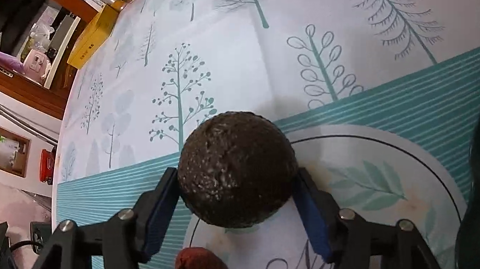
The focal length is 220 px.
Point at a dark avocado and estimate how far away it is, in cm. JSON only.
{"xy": [237, 168], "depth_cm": 8.7}
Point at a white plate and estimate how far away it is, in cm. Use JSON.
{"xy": [376, 173], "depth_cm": 9.9}
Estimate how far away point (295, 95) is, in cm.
14.3
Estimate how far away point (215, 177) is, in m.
0.087
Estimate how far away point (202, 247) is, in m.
0.127
